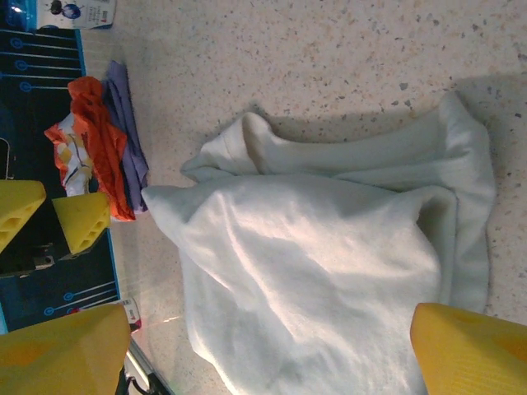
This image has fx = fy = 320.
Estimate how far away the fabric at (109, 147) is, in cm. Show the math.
Physical size ~ 5.2 cm
Opposite edges: (89, 156), (126, 140)
Size in the image = sqrt((126 - 89)**2 + (156 - 140)**2) = 40 px
Distance from the camera = focal length * physical size / size in the image = 320 * 5.2 / 40 = 41.6 cm
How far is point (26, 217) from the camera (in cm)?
22.6
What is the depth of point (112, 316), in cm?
8.5
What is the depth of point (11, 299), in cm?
61.7
